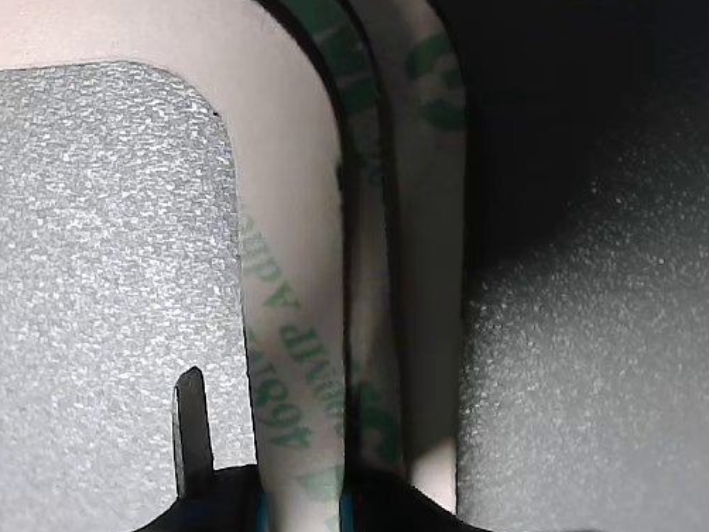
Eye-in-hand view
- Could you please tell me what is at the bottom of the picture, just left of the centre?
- It is a dark gripper jaw with a thin, upright prong.
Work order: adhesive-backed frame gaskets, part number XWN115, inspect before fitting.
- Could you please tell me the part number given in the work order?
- XWN115
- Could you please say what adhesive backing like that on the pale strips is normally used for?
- Sticking parts to a surface
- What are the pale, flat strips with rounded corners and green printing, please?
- Frame-shaped pieces with printed adhesive backing
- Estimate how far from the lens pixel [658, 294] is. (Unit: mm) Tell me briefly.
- 140 mm, roughly.
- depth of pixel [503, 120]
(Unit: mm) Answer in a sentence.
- I'd estimate 127 mm.
